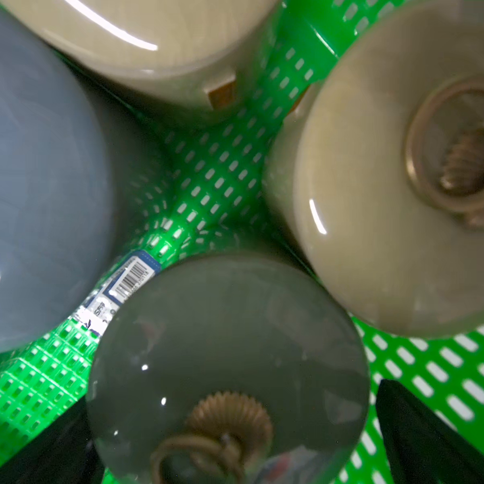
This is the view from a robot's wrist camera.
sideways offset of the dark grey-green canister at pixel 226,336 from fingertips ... Left 0.5 cm
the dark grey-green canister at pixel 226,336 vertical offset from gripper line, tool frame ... Up 4.3 cm
